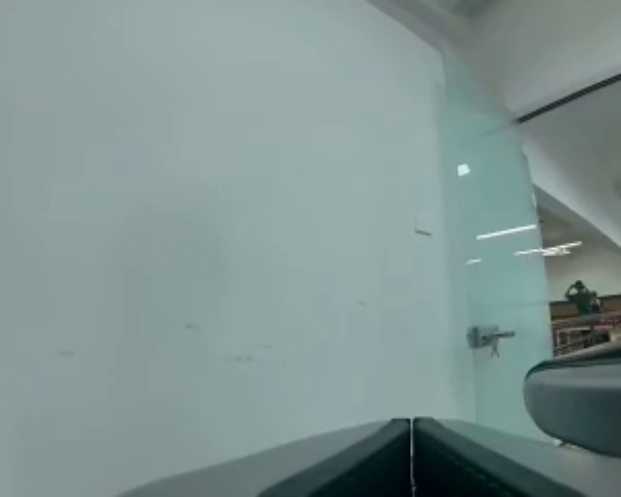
Is the point at [242, 56] more remote from the camera than the point at [374, 128]? Answer yes or no. -> no
Need depth of the point at [190, 137] from the camera. -> 80.0 centimeters
Camera distance of the point at [459, 252]? -> 119.5 centimeters
